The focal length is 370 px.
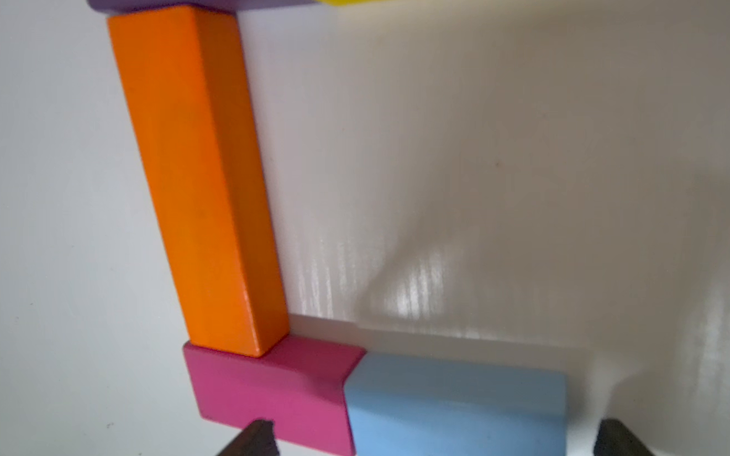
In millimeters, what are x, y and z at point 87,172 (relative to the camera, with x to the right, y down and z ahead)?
(-93, -18, 147)

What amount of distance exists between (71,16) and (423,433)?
15.5cm

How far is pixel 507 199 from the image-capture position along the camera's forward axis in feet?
0.285

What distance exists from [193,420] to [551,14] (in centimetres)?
18.1

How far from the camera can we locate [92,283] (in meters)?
0.165

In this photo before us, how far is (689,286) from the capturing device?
0.073 meters

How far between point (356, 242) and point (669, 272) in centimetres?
8.0

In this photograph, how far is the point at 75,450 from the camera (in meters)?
0.211

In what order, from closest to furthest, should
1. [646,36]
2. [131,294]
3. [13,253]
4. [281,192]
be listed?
[646,36] → [281,192] → [131,294] → [13,253]

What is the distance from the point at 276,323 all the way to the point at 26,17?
119 millimetres

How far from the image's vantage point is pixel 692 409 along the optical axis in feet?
0.260

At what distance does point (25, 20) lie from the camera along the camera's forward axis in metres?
0.139

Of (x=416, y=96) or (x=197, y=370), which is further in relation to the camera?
(x=197, y=370)

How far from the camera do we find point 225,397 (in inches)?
5.21

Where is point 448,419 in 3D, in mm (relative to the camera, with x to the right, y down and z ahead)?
(22, 47, 94)

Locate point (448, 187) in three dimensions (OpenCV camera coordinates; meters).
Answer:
(0.022, -0.010, 0.093)

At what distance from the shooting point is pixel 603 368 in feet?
0.285

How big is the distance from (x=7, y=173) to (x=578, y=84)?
200 mm

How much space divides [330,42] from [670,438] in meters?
0.129

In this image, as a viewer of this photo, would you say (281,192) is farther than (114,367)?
No

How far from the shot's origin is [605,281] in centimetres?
8.1

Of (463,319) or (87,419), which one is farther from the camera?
(87,419)

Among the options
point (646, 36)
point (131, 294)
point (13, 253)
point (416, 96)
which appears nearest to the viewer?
point (646, 36)
